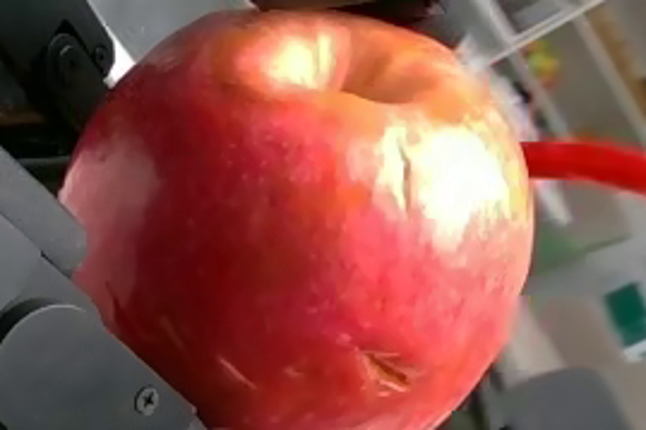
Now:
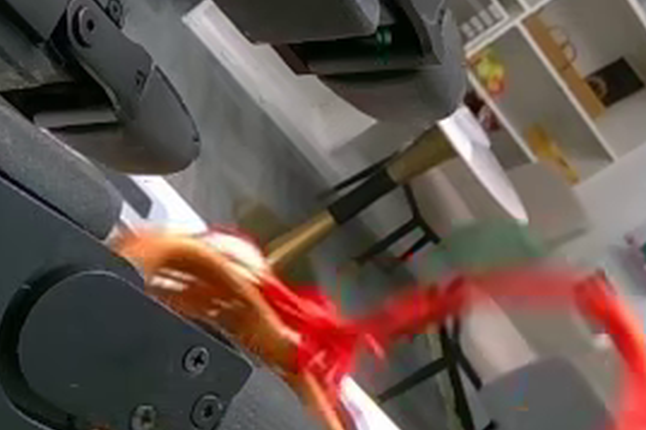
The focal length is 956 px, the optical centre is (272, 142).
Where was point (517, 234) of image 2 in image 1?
[553, 235]
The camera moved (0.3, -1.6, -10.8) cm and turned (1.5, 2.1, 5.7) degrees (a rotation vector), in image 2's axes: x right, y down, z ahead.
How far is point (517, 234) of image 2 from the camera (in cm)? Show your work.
Same point in image 1: (553, 235)
Lens distortion: small
With the camera's turn undone = (553, 235) rotated by (-1.5, -2.1, -5.7) degrees = (525, 233)
Shift in x = 525 − 517 = 8 px, too small to triangulate
Depth by eye ≈ 315.7 cm
